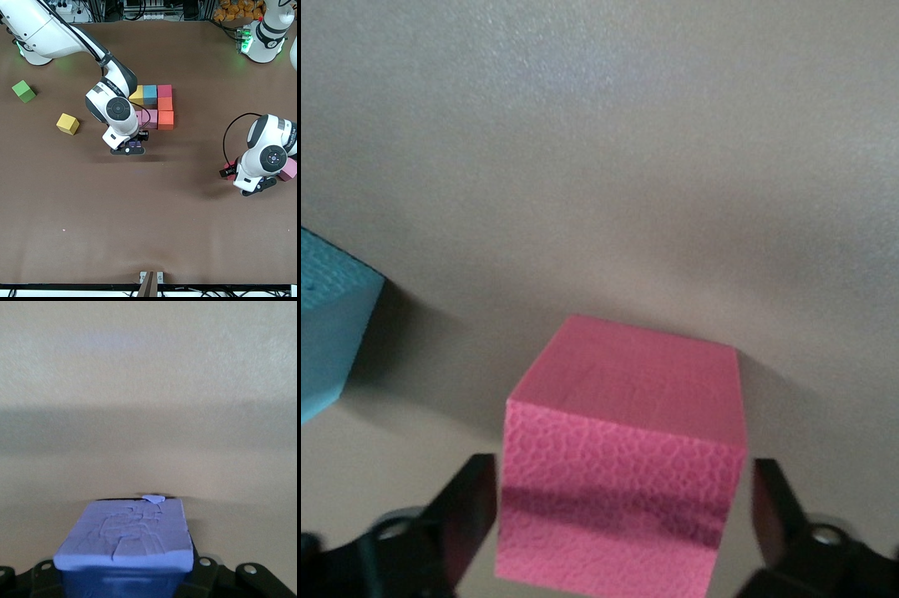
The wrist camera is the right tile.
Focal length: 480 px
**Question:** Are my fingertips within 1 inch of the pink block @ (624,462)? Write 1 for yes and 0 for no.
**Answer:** 0

